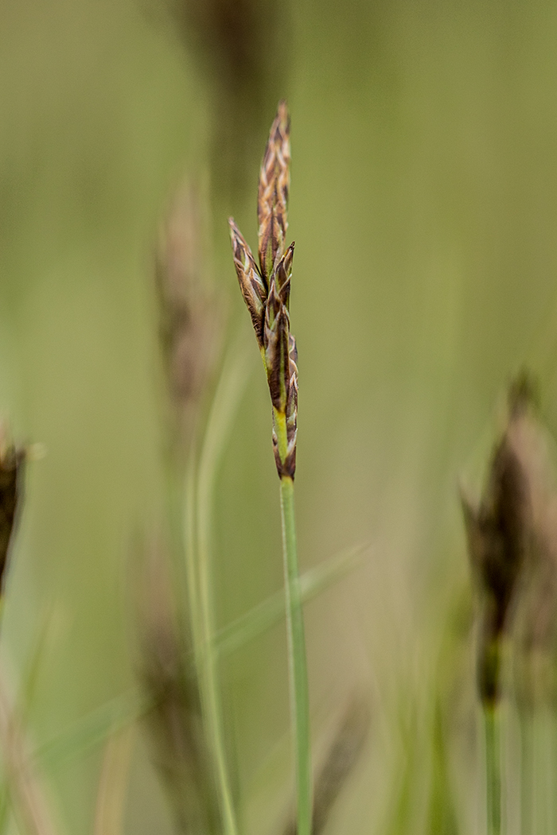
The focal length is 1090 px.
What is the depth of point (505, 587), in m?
0.07
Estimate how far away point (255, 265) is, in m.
0.06
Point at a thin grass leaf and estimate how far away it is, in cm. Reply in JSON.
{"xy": [223, 646], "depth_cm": 8.5}
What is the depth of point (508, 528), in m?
0.07
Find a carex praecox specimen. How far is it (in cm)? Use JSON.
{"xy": [272, 288], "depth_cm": 6.0}
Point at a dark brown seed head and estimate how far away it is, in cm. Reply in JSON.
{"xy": [499, 551], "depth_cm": 6.8}
